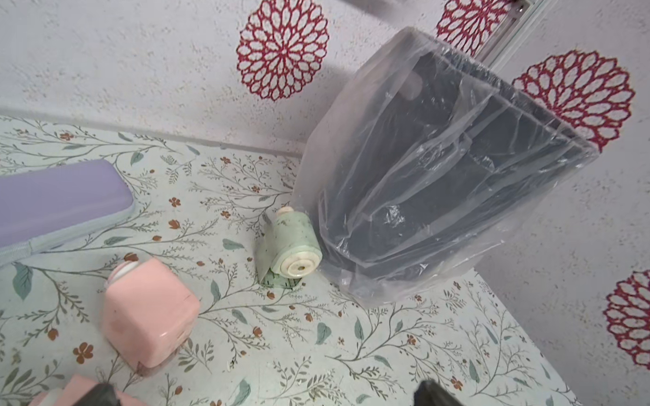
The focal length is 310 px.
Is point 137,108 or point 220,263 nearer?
point 220,263

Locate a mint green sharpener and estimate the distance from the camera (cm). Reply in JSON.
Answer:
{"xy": [289, 249], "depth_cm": 35.0}

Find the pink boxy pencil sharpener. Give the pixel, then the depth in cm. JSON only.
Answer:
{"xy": [150, 317], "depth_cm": 21.7}

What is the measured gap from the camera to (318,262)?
361mm

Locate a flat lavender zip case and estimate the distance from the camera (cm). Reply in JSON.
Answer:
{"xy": [26, 205], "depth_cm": 25.1}

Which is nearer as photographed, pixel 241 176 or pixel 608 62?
pixel 241 176

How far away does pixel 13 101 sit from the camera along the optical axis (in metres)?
0.38

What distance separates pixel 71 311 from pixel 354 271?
315 millimetres

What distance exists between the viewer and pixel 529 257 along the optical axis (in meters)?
0.69

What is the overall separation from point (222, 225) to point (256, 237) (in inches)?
2.01

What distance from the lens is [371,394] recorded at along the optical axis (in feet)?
1.18

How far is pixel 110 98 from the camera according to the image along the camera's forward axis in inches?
17.73

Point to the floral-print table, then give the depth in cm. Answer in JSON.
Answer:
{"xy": [332, 404], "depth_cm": 32.8}

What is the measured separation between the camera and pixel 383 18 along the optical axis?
0.58 meters

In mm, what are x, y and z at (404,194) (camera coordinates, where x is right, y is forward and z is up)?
(82, 359, 8)

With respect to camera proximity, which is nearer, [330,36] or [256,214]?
[256,214]

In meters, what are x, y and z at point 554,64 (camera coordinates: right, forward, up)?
(0.418, 0.680, 0.240)

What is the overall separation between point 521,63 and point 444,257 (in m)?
0.53

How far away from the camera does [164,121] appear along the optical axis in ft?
1.66

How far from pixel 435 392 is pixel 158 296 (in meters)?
0.22

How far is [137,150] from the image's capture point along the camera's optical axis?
1.407 feet
